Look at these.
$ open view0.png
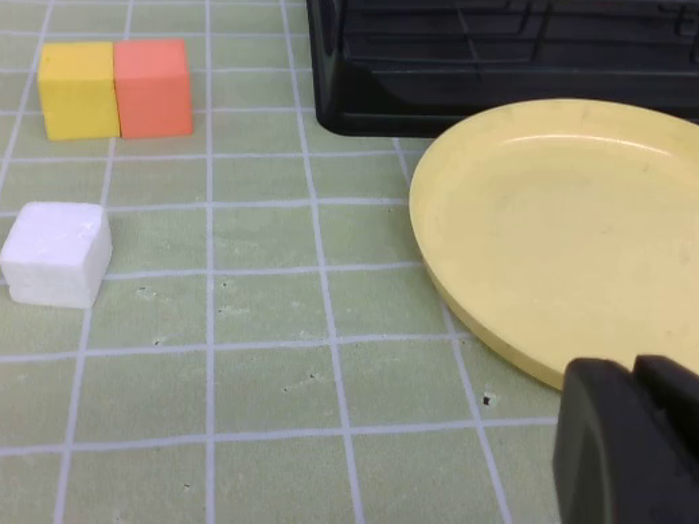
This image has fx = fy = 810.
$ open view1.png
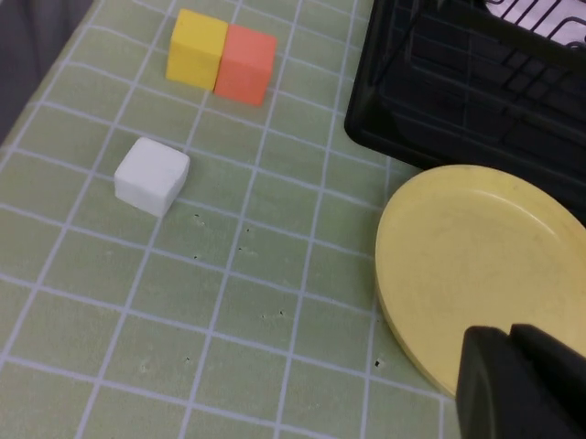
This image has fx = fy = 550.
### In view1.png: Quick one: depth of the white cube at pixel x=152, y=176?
Roughly 335 mm

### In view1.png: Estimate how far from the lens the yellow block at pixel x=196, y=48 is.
Roughly 387 mm

